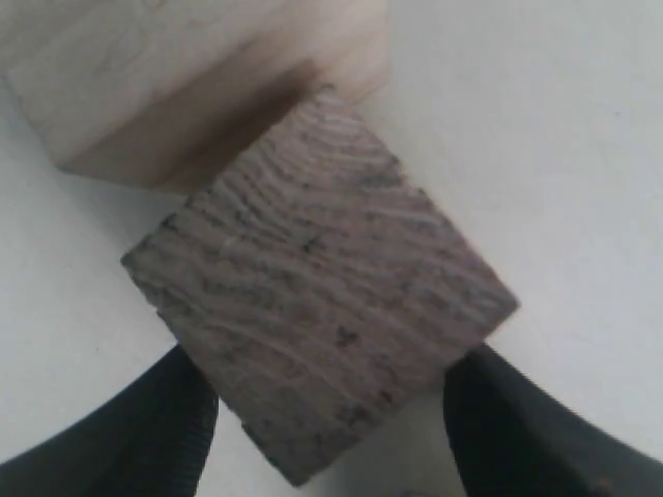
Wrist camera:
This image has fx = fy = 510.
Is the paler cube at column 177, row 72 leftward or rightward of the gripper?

Left.

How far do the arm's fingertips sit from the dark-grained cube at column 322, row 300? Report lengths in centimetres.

4.1 centimetres.

